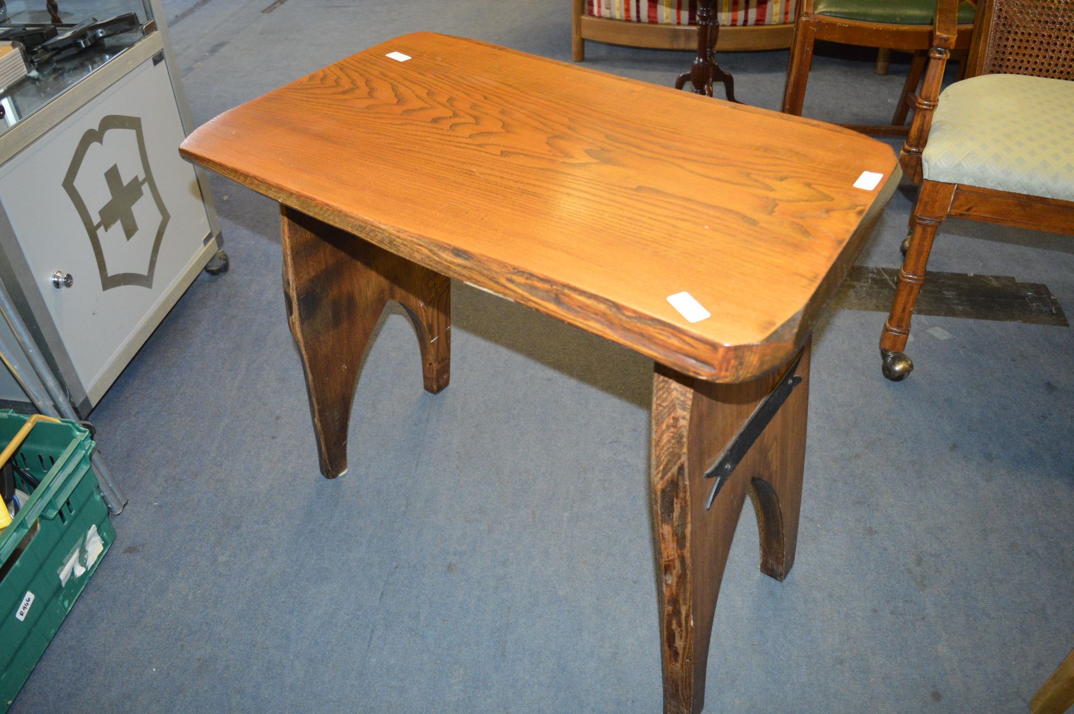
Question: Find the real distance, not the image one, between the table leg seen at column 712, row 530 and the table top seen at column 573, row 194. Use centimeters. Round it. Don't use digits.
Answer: thirty-seven centimetres

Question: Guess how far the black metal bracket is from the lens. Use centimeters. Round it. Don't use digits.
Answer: one hundred twelve centimetres

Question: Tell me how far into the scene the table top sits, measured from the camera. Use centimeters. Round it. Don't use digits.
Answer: one hundred seven centimetres

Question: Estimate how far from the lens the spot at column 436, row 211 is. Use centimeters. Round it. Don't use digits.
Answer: one hundred five centimetres

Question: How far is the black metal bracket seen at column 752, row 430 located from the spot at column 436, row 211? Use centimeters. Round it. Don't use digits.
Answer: thirty-nine centimetres

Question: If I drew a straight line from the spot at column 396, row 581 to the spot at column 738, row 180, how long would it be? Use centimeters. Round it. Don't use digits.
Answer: seventy centimetres

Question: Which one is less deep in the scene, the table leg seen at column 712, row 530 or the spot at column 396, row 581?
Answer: the table leg seen at column 712, row 530

